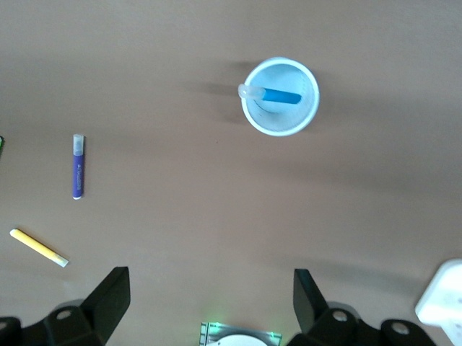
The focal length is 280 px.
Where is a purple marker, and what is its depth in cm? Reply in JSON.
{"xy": [77, 180], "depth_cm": 51.2}
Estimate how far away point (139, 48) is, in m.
0.411
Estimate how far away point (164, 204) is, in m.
0.530
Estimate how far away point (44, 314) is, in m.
0.723
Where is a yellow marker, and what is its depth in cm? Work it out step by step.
Location: (16, 233)
Edge pixels: (11, 230), (66, 264)
Size in the image = sqrt((66 - 11)^2 + (264 - 230)^2) = 65 px
True size ≈ 13.2 cm
Distance from the camera = focal length * true size / size in the image = 280 * 13.2 / 65 = 56.9 cm
